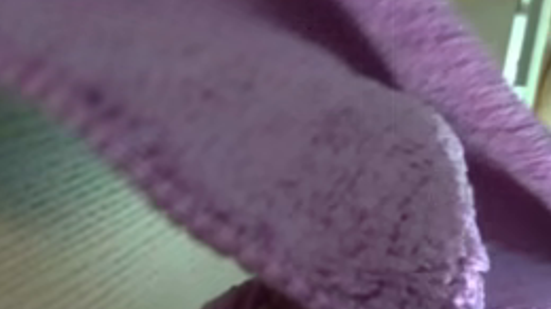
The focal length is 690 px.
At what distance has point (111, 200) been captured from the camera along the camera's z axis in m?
0.24

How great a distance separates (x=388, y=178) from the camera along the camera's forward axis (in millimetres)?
114

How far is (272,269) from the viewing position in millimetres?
106

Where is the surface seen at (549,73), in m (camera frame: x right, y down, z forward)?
(0.510, -0.151, 1.213)

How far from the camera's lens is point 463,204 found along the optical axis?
107 mm

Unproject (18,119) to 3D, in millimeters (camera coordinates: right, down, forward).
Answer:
(-64, -9, 196)

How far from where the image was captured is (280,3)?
204 mm

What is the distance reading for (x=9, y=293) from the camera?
8.33 inches

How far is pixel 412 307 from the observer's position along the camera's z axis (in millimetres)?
91

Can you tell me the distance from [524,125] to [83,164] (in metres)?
0.14

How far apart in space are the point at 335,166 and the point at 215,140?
25mm

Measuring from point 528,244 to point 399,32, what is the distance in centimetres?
8.6

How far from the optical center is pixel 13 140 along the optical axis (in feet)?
0.65

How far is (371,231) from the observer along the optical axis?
0.343ft

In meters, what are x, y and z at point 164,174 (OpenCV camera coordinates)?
(-0.019, 0.003, 0.130)
